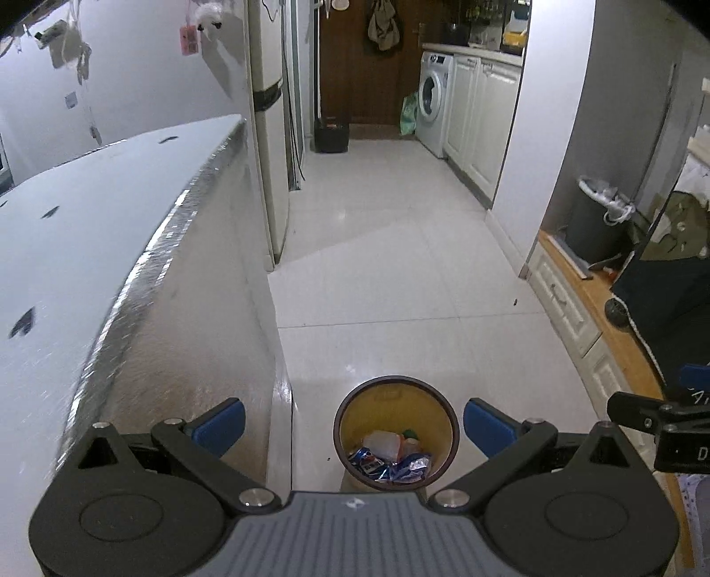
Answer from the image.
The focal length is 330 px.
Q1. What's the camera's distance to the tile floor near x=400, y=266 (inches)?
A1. 53.9 in

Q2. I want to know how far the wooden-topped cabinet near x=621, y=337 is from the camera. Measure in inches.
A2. 31.5 in

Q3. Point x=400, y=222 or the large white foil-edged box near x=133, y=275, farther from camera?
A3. Point x=400, y=222

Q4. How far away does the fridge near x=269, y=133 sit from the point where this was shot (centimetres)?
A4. 97.6 cm

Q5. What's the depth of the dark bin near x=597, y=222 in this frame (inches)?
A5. 36.0 in

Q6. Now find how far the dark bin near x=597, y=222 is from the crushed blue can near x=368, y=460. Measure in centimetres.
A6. 109.7 cm

